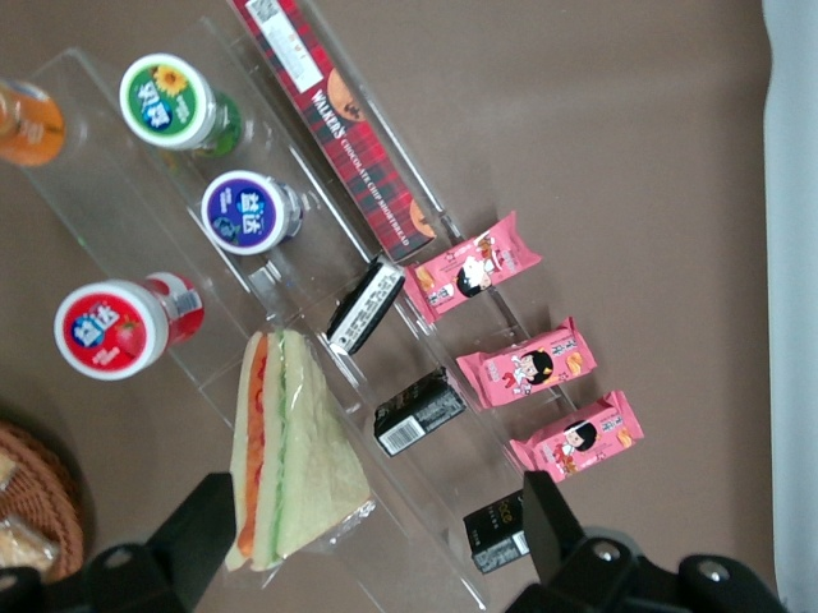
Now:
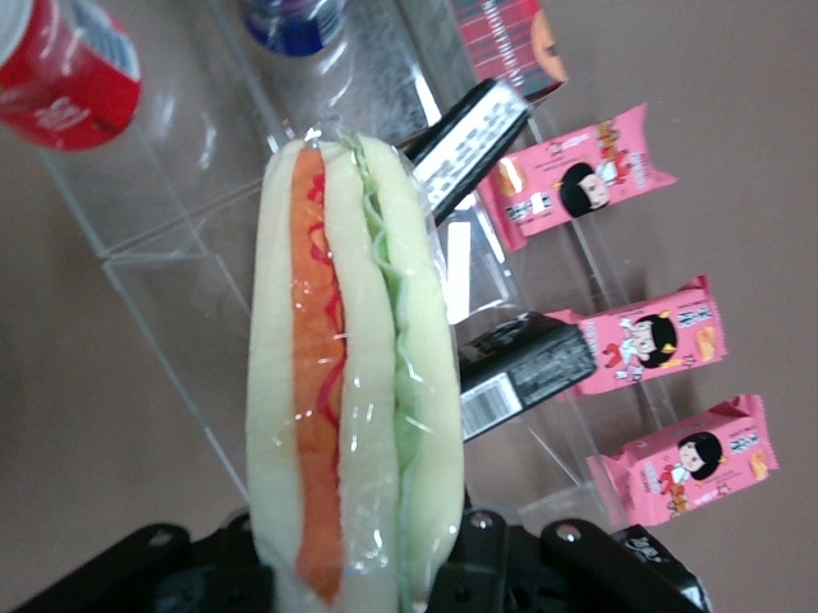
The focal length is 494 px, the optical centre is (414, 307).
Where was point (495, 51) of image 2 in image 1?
[390, 228]
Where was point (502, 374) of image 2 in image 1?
[411, 417]
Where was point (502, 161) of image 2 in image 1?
[417, 270]
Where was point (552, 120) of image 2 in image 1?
[464, 215]
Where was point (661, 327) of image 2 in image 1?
[540, 358]
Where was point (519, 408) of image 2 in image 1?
[423, 432]
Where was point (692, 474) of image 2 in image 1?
[576, 448]
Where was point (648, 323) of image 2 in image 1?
[530, 357]
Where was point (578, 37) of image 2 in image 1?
[475, 154]
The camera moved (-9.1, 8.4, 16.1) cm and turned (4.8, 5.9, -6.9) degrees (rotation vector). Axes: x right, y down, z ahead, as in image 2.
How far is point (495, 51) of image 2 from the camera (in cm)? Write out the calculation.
Match in image 1: (390, 228)
Lens distortion: small
Corrected for the turn = (390, 228) rotated by (-4.8, -5.9, 6.9) degrees = (346, 264)
Parallax in y = 264 - 51 = 213 px
Pixels from centre = 264 - 307 = -43 px
Depth = (focal length * move down - pixels from centre * move ahead) / parallax = (494 * 8.4 - (-43) * 16.1) / 213 = (4149.6 - (-692.3)) / 213 = 4841.9 / 213 = 22.7 cm
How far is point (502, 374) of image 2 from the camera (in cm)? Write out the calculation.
Match in image 1: (411, 417)
Lens distortion: small
Corrected for the turn = (411, 417) rotated by (-4.8, -5.9, 6.9) degrees = (343, 458)
Parallax in x = 343 - 502 = -159 px
Pixels from centre = 343 - 414 = -71 px
Depth = (focal length * move right - pixels from centre * move ahead) / parallax = (494 * (-9.1) - (-71) * 16.1) / (-159) = (-4495.4 - (-1143.1)) / (-159) = -3352.3 / (-159) = 21.1 cm
